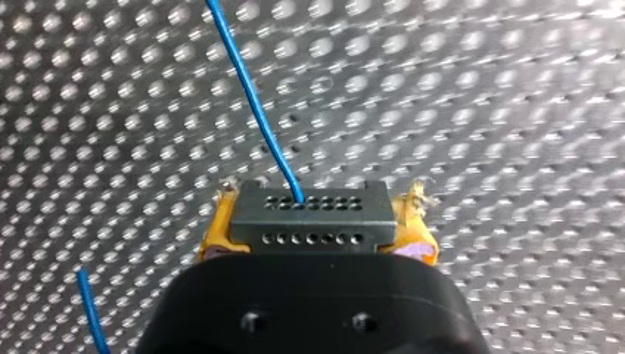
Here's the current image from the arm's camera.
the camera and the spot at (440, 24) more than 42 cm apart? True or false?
false
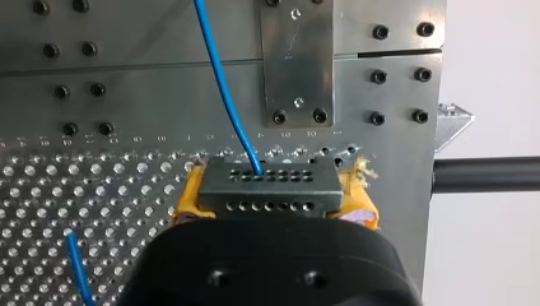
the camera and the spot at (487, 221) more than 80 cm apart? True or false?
false
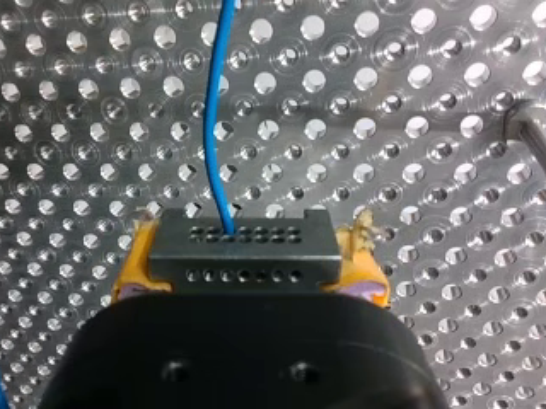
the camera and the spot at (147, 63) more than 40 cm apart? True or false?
false
